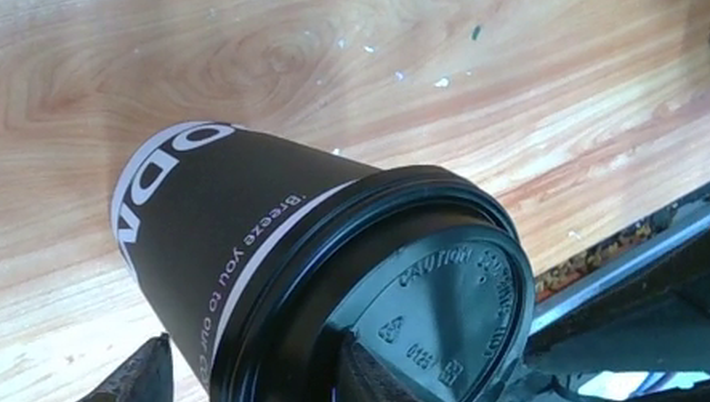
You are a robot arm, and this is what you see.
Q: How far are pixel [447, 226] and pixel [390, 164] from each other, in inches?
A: 6.2 in.
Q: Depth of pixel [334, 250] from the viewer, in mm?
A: 143 mm.
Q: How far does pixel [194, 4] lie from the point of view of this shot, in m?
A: 0.221 m.
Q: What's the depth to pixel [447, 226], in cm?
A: 15.0 cm.
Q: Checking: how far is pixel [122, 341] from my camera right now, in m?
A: 0.247 m.
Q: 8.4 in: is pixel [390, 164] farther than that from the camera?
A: Yep.
